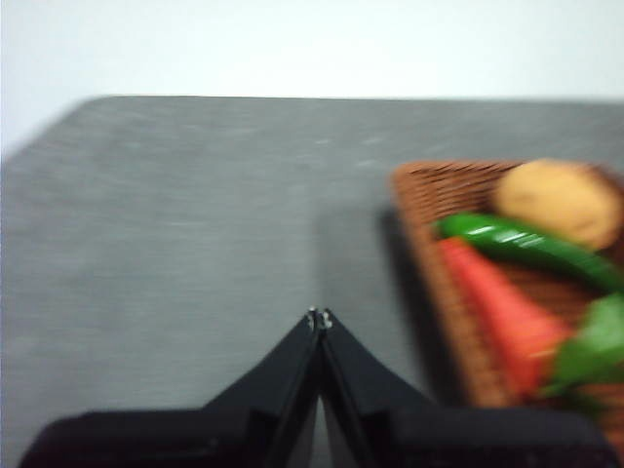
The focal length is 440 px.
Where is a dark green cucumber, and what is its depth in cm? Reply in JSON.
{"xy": [526, 246], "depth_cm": 32.4}
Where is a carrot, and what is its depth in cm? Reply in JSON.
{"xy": [502, 312], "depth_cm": 25.5}
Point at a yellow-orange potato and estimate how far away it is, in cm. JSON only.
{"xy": [561, 199], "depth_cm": 32.4}
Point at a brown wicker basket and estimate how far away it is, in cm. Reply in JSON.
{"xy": [438, 284], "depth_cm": 25.0}
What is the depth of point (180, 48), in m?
0.676
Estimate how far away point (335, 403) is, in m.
0.097
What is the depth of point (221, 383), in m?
0.254
